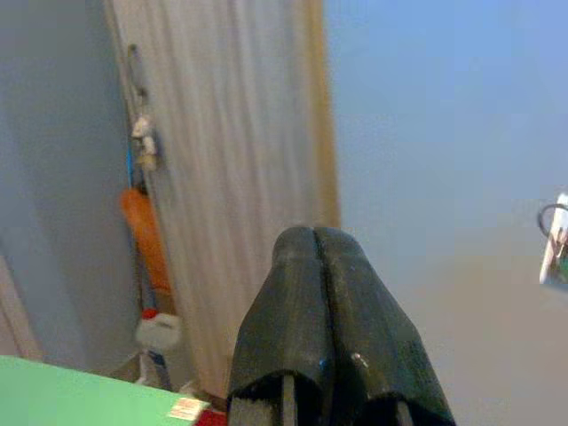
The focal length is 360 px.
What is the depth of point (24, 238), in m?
0.876
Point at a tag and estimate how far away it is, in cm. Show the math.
Position in the image: (555, 242)
Opposite edges: (552, 203), (552, 287)
Apparent size = 287 - 203 = 84 px
Real size: about 8.6 cm
Distance from the camera = focal length * real size / apparent size = 360 * 8.6 / 84 = 36.9 cm
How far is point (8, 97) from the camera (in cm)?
82.6
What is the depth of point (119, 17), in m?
0.761
